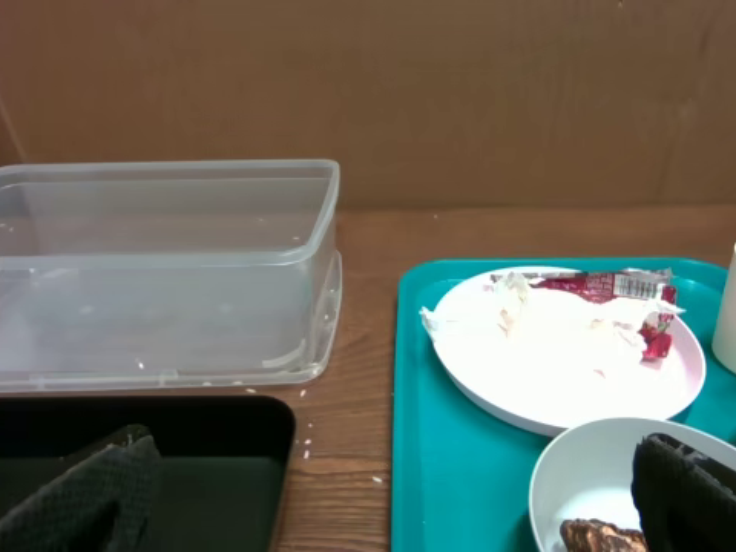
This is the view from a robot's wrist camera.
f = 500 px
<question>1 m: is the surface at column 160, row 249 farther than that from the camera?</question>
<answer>no</answer>
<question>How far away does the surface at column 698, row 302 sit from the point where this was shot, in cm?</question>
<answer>approximately 41.0 cm</answer>
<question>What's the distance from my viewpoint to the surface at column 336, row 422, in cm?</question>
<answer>approximately 32.2 cm</answer>
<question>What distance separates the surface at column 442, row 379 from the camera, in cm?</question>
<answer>approximately 34.6 cm</answer>
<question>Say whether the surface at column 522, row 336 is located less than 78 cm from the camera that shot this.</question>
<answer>yes</answer>
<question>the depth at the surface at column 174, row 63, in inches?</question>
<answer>approximately 21.9 in</answer>
